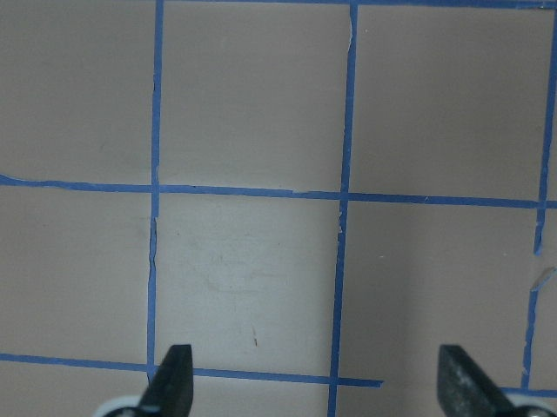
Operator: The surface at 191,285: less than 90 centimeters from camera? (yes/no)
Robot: yes
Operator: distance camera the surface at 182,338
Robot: 52.8 centimeters
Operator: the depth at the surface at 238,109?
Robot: 50.4 centimeters
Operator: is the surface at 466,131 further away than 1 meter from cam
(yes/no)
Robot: no
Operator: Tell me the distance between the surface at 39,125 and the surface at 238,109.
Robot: 25.7 centimeters
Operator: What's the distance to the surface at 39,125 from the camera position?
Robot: 51.7 centimeters
